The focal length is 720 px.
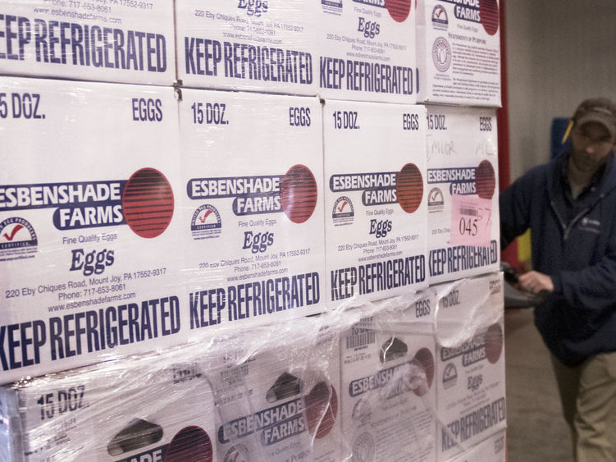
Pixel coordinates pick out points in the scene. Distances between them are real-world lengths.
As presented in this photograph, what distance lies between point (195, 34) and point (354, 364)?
83 cm

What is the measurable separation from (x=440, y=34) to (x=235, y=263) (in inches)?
36.1

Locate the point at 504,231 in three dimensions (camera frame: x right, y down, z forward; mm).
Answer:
(871, 4, 3192)

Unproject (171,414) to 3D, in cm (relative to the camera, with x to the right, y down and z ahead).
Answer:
(-25, 34, 133)

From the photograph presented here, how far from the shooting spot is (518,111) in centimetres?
1006

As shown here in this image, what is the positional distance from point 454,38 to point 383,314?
80 cm

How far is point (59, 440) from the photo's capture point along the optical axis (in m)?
1.17

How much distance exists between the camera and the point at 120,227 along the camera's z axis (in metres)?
1.27

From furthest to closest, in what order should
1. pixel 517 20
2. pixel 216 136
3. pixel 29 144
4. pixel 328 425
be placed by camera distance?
pixel 517 20 > pixel 328 425 > pixel 216 136 > pixel 29 144

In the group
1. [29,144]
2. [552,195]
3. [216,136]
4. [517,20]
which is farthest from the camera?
[517,20]

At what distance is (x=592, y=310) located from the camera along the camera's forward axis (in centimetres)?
281

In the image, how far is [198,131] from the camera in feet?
4.51

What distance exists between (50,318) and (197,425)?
0.36m

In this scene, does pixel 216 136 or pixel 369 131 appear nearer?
pixel 216 136

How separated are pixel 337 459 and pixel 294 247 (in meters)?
0.51

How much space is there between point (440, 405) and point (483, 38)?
1.06 meters

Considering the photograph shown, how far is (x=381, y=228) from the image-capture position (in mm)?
1788

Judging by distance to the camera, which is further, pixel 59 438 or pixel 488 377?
pixel 488 377

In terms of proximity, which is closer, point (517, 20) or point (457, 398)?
point (457, 398)

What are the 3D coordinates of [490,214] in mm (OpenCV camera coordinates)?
(551, -50, 2182)

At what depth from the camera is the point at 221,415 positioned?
142cm

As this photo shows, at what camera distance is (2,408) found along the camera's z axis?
1130 mm

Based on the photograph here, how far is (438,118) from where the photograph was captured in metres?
1.97
